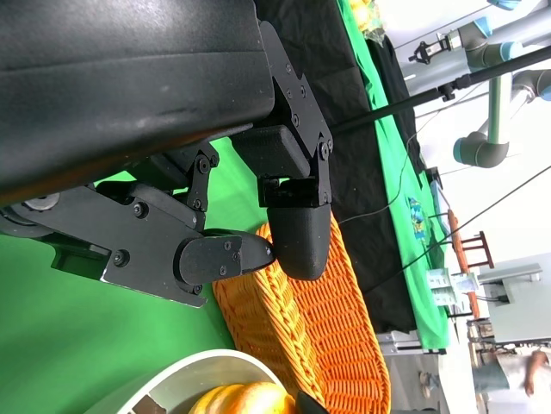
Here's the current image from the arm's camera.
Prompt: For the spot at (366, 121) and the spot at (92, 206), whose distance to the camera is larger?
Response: The spot at (366, 121)

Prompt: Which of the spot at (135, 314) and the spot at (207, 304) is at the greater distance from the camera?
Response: The spot at (207, 304)

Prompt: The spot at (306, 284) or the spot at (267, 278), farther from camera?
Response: The spot at (306, 284)

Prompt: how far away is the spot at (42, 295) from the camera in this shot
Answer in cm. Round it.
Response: 20 cm

